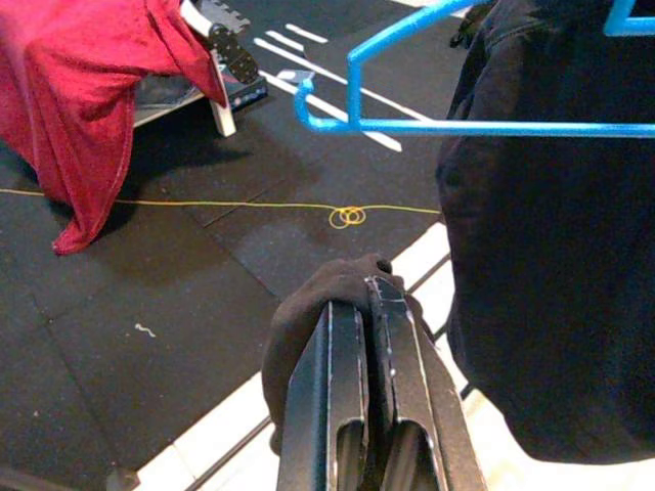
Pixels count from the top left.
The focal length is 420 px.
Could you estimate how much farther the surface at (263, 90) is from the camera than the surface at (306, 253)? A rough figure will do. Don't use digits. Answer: Four hundred ninety millimetres.
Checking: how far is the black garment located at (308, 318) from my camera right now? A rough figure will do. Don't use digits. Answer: One hundred millimetres.
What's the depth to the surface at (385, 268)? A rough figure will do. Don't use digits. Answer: One hundred forty-two millimetres.
